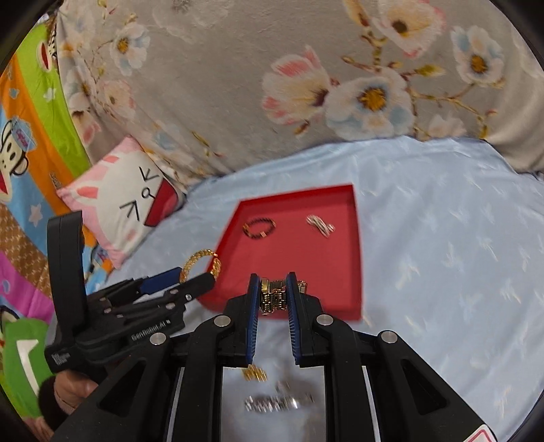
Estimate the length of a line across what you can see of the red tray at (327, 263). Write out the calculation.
Physical size ≈ 24.9 cm
Opposite edges: (218, 243), (360, 253)
Size in the image = √((360 - 218)² + (253 - 243)²) = 142 px
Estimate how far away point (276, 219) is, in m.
0.44
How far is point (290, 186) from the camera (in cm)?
48.5
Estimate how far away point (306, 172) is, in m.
0.49
